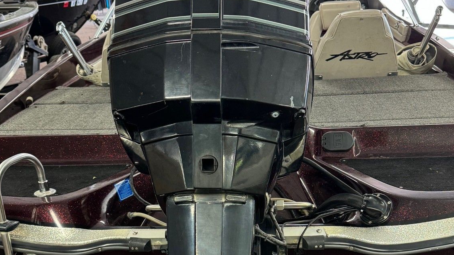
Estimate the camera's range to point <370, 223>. Depth: 7.4 ft.
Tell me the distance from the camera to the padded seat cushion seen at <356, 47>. Around 10.9 ft.
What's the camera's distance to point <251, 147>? I'd say 6.1 ft.
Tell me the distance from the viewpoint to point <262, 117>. The camera is 6.2 ft from point <262, 117>.
